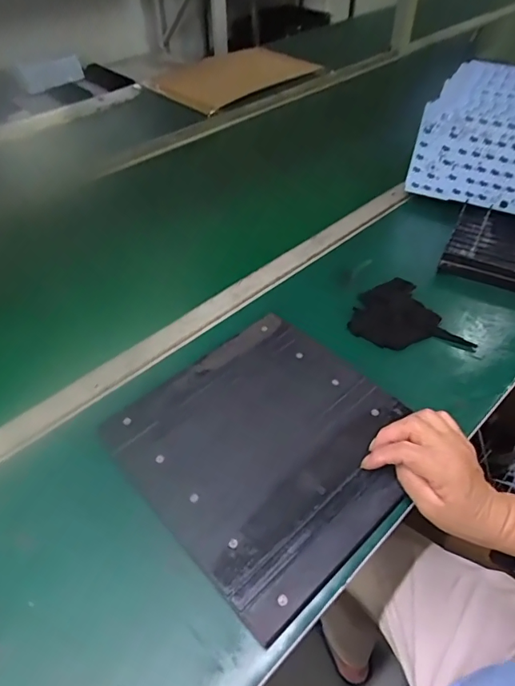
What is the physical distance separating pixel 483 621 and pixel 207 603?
365 mm

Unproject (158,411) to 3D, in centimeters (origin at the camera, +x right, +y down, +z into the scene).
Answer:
(-10.0, 6.9, 47.4)

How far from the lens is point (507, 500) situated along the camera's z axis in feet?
1.354

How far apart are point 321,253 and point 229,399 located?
32.8 centimetres

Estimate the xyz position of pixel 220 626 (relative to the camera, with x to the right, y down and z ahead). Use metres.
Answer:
(-0.028, 0.217, 0.357)

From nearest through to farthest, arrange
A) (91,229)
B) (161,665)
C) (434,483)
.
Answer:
1. (161,665)
2. (434,483)
3. (91,229)

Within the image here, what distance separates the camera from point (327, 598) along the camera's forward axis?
368mm

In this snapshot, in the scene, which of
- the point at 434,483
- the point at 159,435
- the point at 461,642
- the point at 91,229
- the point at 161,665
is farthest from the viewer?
the point at 91,229

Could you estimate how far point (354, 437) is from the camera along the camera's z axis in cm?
45.1

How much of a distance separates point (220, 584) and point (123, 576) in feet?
0.267

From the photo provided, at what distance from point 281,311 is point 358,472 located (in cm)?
23.9

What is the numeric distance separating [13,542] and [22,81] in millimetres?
2695

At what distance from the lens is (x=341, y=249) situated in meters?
0.700

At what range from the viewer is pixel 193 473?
1.419ft

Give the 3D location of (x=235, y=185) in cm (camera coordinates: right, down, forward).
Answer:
(-5.8, -41.4, 122.3)

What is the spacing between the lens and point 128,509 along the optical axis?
1.357 feet

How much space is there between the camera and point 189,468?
0.436 meters

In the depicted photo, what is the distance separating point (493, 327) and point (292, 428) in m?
0.302

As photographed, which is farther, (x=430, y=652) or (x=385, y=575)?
(x=385, y=575)

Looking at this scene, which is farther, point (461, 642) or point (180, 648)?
point (461, 642)

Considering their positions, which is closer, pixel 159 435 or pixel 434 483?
pixel 434 483

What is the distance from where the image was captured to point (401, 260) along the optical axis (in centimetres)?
68.7

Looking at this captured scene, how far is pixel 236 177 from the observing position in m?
1.208
